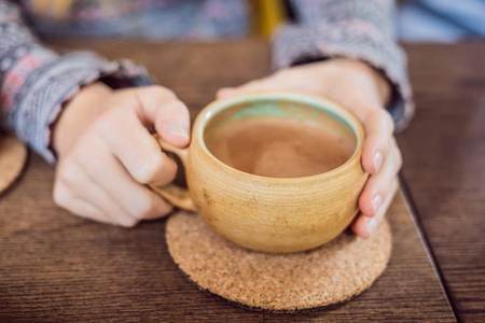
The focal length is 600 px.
**Question:** Verify: width of the rustic clay cup > 5 cm? Yes or no?
**Answer:** yes

**Question:** Looking at this picture, how long is the round cork coaster near column 276, row 269? Give it in centimeters. Use a full sentence.
**Answer:** The estimate for the length of the round cork coaster near column 276, row 269 is 10.8 cm.

**Question:** Work out which of the cup rim and the rustic clay cup is closer to the camera. Use a full sentence.
**Answer:** In the comparison between the cup rim and the rustic clay cup, the closer to the camera is the rustic clay cup.

**Question:** What is the longest measurement of the brown liquid? Give it in centimeters. Use a full sentence.
**Answer:** The real-world length of the brown liquid comes to approximately 8.2 cm.

**Question:** Estimate the camera's range to the brown liquid. Give it in centimeters. Use a full sentence.
**Answer:** The z-distance from the camera to the brown liquid is 33.7 cm.

**Question:** To grasp the sweater cuff near column 60, row 90, what opening width is needed? Give it in centimeters. Use a full sentence.
**Answer:** The width of the sweater cuff near column 60, row 90 is 8.8 cm.

